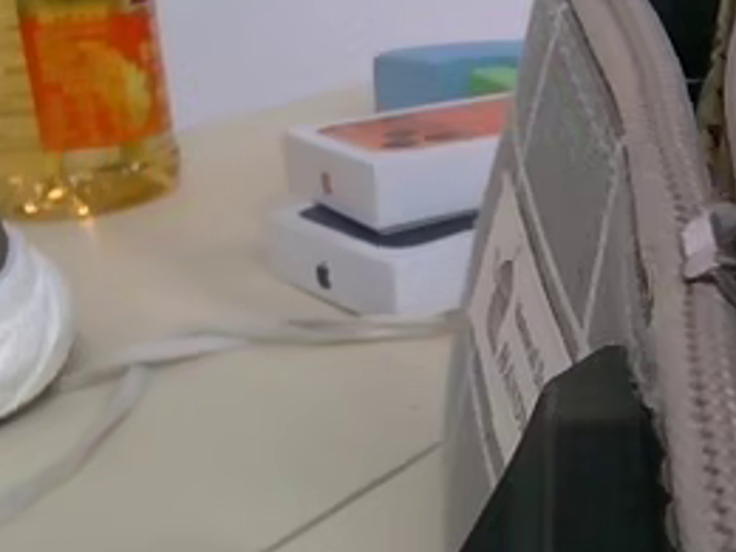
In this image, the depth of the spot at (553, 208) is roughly 124 mm.
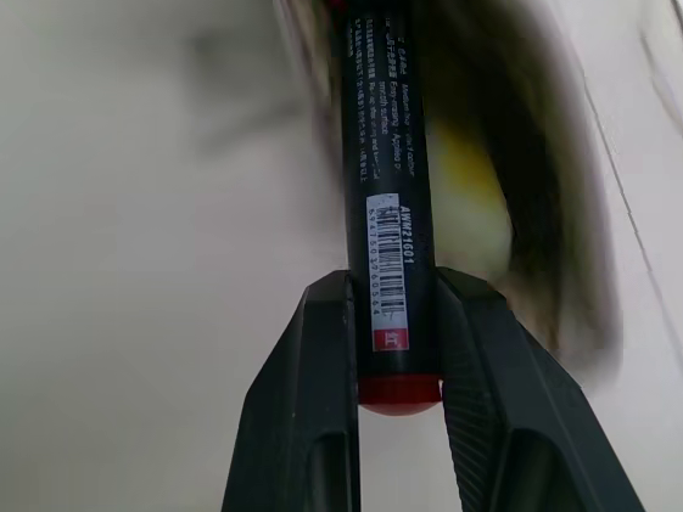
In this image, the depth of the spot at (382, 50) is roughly 106 mm.
